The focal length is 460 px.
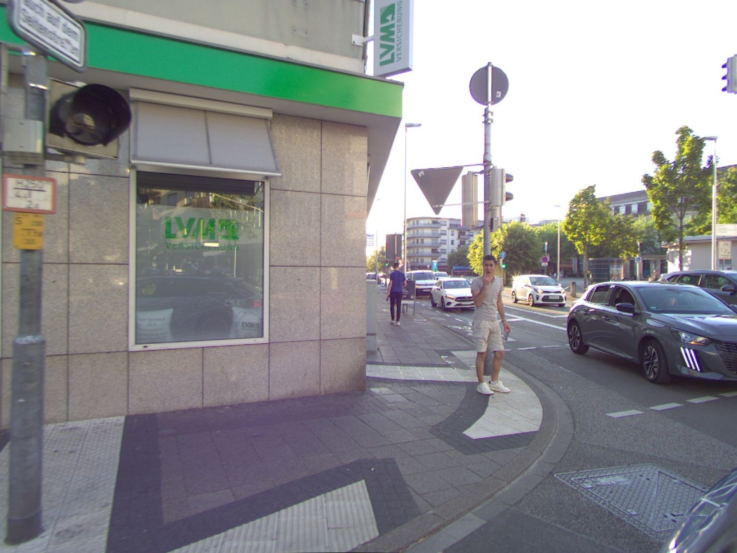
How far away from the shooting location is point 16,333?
417 cm

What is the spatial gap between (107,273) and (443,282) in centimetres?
1872

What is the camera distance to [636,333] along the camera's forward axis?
7432mm

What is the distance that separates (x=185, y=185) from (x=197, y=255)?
16.7 feet

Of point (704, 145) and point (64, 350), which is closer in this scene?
point (64, 350)

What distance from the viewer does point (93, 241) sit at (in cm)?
446

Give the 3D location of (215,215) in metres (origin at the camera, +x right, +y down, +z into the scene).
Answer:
(-1.71, -0.66, 5.02)

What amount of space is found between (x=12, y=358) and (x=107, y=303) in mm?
929

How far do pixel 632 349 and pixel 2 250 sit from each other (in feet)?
27.8

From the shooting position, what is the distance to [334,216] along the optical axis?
18.5ft

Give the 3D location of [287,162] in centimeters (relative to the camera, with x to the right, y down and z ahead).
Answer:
(-97, -130, 536)

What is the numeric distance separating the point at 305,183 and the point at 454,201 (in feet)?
9.02

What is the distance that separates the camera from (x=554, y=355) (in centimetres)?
900

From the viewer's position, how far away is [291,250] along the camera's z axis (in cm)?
537

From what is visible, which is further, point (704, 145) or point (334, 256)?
point (704, 145)

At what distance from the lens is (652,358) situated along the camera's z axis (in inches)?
278

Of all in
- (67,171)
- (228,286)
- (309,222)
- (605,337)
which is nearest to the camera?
(67,171)

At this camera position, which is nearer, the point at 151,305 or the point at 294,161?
the point at 151,305

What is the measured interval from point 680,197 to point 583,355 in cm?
1837

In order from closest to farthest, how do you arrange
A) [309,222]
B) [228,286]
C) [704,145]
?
[228,286]
[309,222]
[704,145]

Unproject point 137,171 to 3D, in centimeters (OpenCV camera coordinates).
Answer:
(-241, -105, 463)

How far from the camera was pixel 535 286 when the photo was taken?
22456 millimetres

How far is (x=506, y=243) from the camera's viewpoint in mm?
53869
